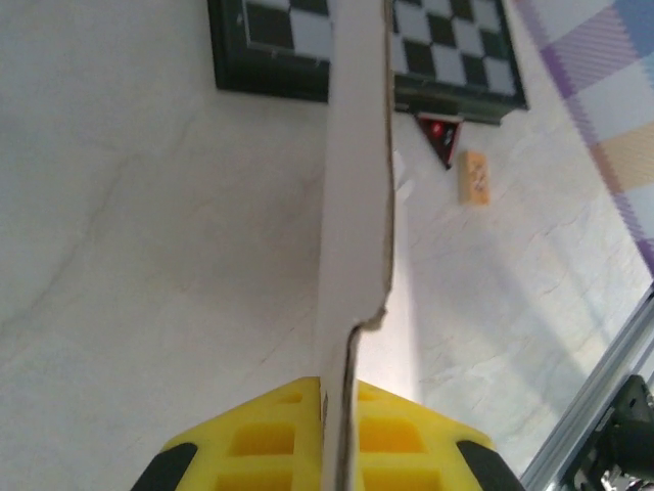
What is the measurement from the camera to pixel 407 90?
0.386 meters

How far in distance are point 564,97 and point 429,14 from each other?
1.202ft

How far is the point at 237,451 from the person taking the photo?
0.214 ft

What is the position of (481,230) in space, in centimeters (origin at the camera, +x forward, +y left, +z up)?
(44.8, -18.0, 1.8)

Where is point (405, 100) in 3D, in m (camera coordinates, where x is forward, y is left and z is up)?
(0.408, -0.086, 0.149)

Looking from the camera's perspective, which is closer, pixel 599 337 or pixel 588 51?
pixel 599 337

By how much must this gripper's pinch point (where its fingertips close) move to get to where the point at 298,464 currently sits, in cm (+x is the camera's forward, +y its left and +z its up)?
(-3.5, 0.4, 0.3)

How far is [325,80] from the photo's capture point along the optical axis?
1.136 feet

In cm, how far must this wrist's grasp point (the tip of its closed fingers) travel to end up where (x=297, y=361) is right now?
23.5

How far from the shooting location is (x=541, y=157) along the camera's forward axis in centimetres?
52.9

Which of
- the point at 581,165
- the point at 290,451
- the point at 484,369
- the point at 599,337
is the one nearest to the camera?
the point at 290,451

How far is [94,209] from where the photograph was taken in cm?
27.5

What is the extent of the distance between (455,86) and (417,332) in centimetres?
25.5

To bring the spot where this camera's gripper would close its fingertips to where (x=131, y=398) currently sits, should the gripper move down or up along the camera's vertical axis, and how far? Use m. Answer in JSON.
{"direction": "down", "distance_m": 0.065}

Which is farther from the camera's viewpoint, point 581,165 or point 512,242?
point 581,165

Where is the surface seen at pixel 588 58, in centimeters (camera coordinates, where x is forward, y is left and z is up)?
(60.4, -40.6, 28.6)

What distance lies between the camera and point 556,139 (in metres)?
0.555

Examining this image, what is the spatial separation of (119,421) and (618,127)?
747 millimetres

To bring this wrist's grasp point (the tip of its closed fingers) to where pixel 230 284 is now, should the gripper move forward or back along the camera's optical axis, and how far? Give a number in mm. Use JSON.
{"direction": "forward", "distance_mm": 215}

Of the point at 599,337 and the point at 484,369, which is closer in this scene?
the point at 484,369

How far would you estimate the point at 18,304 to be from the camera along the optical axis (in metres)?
0.245

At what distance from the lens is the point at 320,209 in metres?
0.358

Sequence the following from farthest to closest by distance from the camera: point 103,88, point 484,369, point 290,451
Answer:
point 484,369 > point 103,88 > point 290,451

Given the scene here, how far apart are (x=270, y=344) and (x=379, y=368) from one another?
0.104m

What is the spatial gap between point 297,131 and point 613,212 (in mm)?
510

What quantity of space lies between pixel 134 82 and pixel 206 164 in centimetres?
8.1

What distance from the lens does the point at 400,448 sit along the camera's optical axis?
0.233 ft
